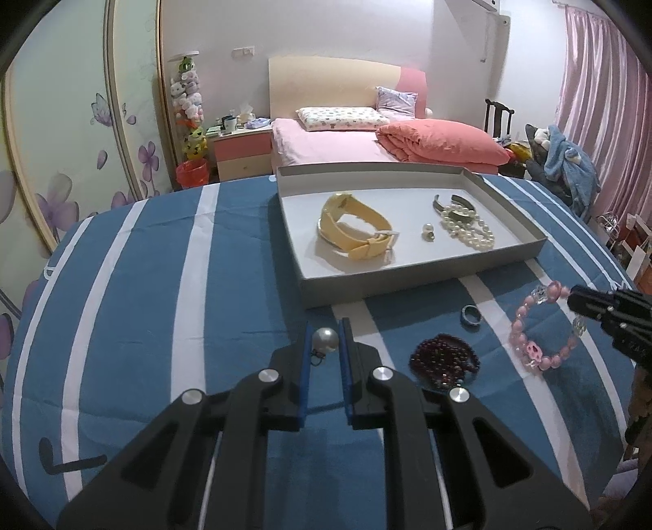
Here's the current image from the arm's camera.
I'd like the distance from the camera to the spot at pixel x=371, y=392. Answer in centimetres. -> The camera is 7.3 centimetres from the spot at pixel x=371, y=392.
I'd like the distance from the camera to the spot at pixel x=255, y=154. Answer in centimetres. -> The camera is 170.2 centimetres from the spot at pixel x=255, y=154.
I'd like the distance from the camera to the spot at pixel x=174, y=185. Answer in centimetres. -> The camera is 174.2 centimetres from the spot at pixel x=174, y=185.
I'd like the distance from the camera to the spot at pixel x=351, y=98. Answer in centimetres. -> The camera is 180.8 centimetres from the spot at pixel x=351, y=98.
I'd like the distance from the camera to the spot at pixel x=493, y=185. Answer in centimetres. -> The camera is 42.2 centimetres from the spot at pixel x=493, y=185.
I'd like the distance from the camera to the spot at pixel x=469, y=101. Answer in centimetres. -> The camera is 205.8 centimetres from the spot at pixel x=469, y=101.
